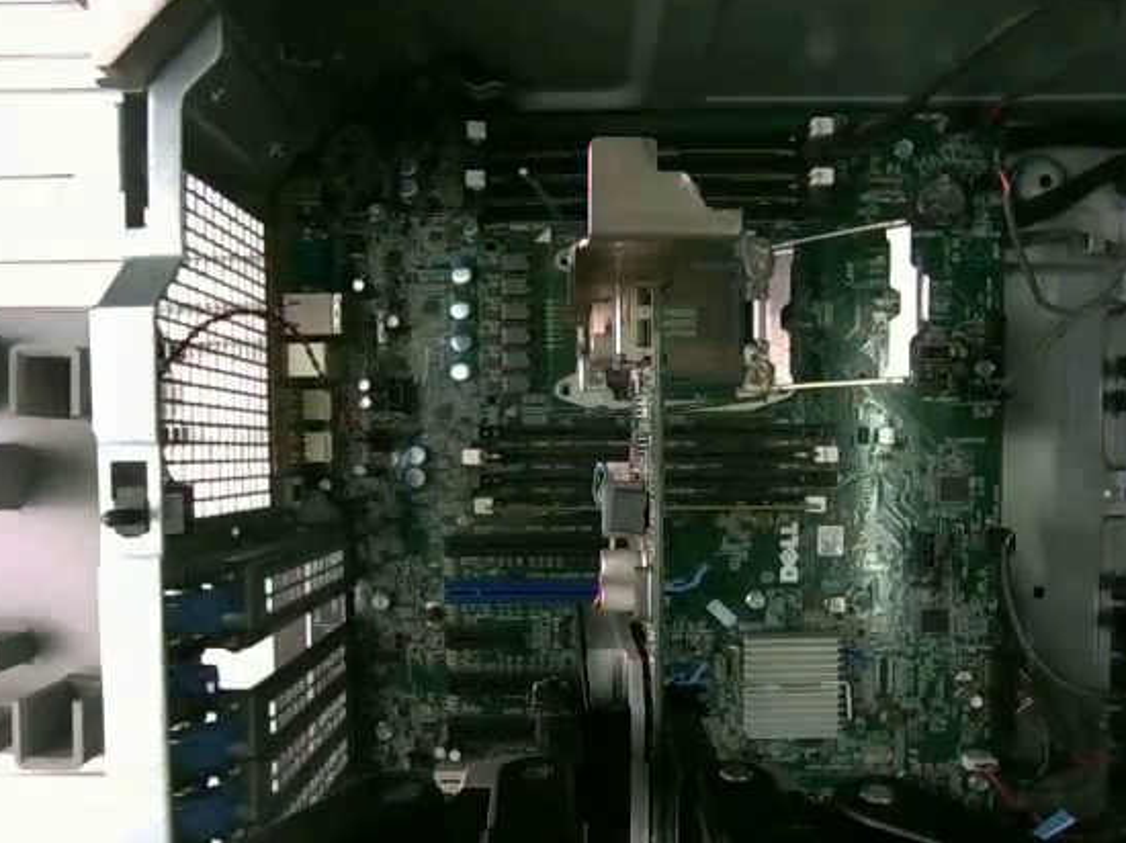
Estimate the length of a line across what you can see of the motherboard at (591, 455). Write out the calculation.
Real span ≈ 30.1 cm
Edges: (297, 455), (1000, 455)
Span in pixels = 1000 − 297 = 703 px
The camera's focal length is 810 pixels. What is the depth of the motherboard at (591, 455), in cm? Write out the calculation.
Distance = focal length × real span ÷ span in pixels = 810 × 30.1 ÷ 703 = 34.7 cm
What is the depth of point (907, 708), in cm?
35.1
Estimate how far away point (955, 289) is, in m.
0.344
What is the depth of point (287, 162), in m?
0.298
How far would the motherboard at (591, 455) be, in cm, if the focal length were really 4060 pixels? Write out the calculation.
Distance = focal length × real span ÷ span in pixels = 4060 × 30.1 ÷ 703 = 173.8 cm
